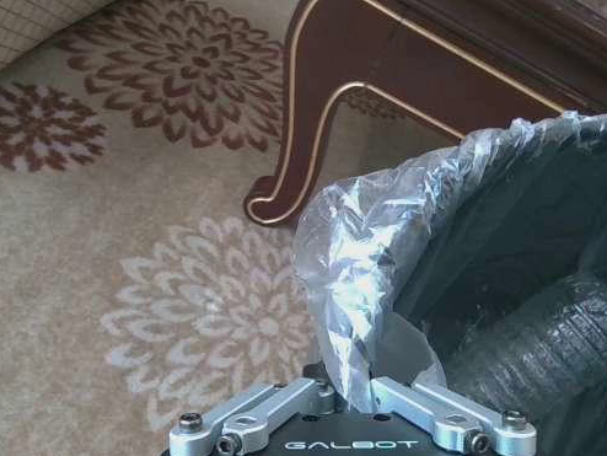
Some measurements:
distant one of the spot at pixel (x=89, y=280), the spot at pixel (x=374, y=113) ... the spot at pixel (x=374, y=113)
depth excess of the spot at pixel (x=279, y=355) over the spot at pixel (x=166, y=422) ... 12.2 cm
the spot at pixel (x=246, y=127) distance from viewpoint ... 102.5 cm
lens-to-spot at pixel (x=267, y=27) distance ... 135.7 cm
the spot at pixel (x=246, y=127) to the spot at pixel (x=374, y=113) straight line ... 39.6 cm
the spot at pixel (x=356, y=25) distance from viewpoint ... 60.0 cm
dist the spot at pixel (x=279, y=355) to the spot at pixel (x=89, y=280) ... 28.4 cm
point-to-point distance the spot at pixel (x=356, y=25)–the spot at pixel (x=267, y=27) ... 82.9 cm
